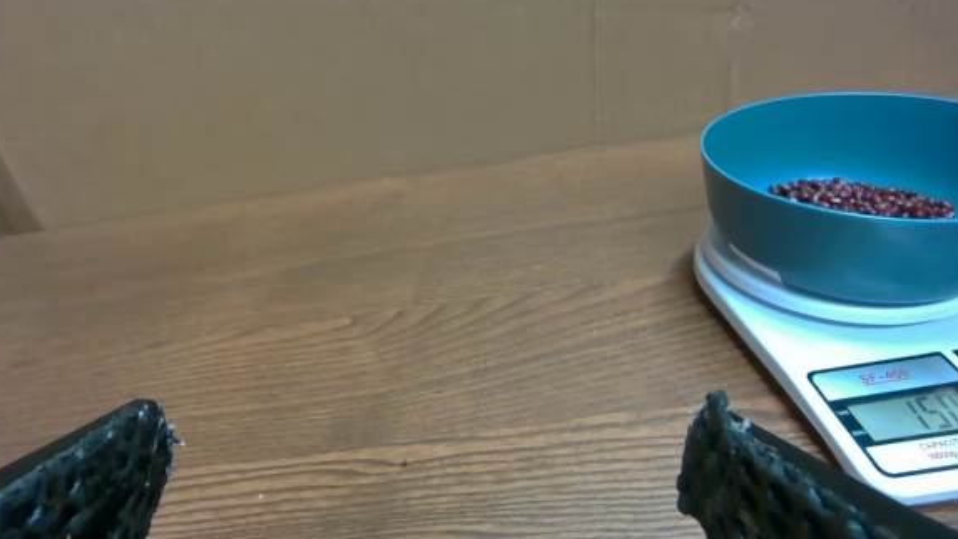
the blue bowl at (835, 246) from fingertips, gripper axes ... 19.1 centimetres right; 4.4 centimetres down; 15.9 centimetres forward
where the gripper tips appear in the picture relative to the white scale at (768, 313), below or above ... below
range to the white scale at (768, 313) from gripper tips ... 28.5 centimetres
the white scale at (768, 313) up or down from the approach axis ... down
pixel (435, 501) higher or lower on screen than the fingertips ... lower
